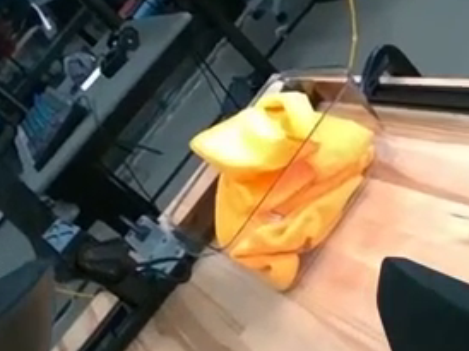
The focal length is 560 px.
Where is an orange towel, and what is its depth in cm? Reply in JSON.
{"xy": [288, 153], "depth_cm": 55.8}
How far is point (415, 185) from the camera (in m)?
0.552
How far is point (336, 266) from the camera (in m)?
0.562
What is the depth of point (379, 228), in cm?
55.0
